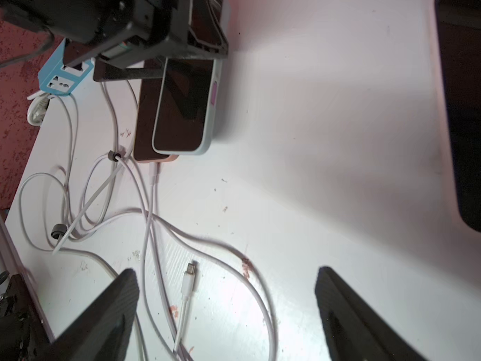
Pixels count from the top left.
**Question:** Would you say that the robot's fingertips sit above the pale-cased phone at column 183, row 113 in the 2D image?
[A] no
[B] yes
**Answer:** [A] no

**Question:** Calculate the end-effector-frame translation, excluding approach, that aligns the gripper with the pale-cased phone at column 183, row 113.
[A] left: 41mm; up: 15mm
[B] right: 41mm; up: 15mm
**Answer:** [A] left: 41mm; up: 15mm

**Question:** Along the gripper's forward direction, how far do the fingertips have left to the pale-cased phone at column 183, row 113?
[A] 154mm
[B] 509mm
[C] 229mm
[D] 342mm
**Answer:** [A] 154mm

